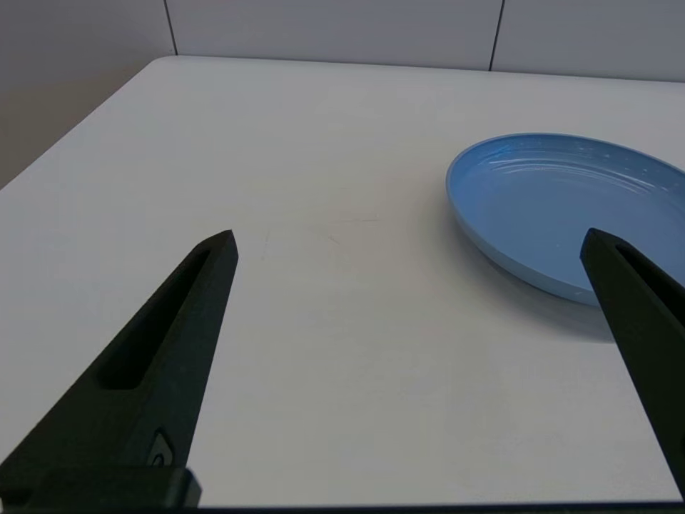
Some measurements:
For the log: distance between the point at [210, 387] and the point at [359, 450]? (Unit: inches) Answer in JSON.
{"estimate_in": 3.2}
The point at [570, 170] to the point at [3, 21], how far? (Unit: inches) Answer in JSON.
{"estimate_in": 26.3}
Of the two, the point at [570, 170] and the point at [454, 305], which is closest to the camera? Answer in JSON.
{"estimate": "point at [454, 305]"}
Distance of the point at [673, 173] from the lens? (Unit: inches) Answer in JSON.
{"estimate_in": 13.1}
